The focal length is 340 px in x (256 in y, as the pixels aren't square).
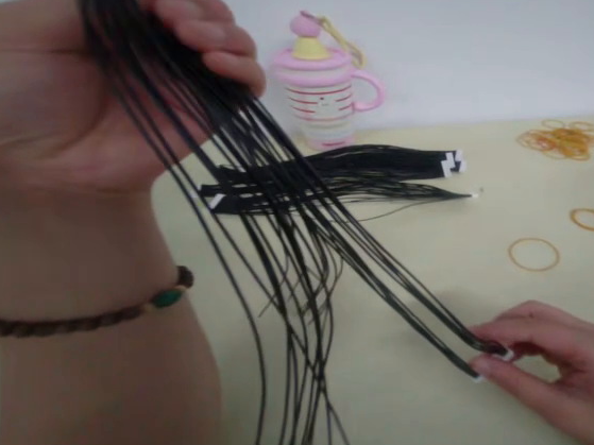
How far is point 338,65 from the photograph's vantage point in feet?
1.330

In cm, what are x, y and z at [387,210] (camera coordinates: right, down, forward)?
(9.9, -1.7, 37.9)

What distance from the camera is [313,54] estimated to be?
0.396m

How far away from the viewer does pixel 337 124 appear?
0.468 m

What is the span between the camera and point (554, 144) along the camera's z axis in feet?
1.399

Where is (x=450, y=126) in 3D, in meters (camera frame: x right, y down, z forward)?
(0.253, -0.223, 0.525)

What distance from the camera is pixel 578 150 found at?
0.404m

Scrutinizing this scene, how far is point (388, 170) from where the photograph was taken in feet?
1.451

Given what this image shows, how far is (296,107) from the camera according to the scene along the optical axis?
46.6cm

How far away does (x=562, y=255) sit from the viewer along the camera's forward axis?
0.286 m

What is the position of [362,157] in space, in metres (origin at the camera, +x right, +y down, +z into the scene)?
(0.088, -0.122, 0.475)

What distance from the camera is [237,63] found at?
12.7 centimetres
